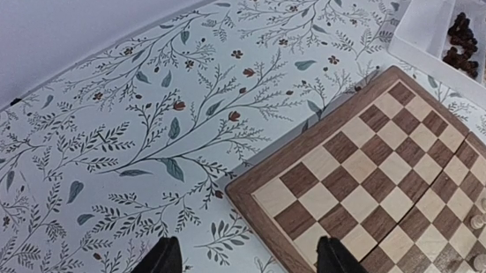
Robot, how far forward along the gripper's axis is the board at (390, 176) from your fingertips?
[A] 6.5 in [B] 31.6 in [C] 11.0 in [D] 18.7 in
[A]

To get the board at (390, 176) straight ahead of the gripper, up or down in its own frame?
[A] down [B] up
[A]

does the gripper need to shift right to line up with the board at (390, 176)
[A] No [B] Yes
[B]

